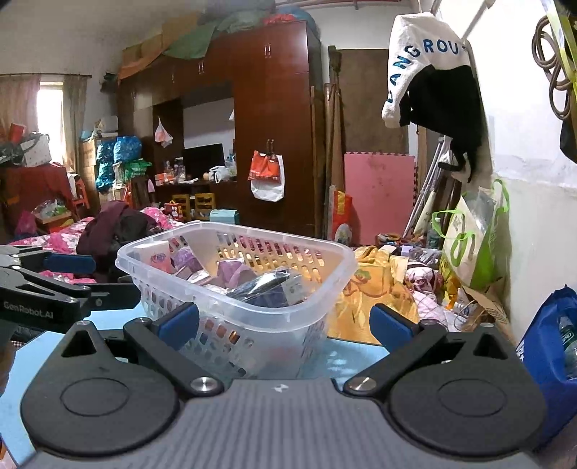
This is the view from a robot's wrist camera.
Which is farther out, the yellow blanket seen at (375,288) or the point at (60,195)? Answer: The point at (60,195)
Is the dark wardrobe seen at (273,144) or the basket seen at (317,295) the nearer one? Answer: The basket
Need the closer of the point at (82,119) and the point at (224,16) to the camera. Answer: The point at (224,16)
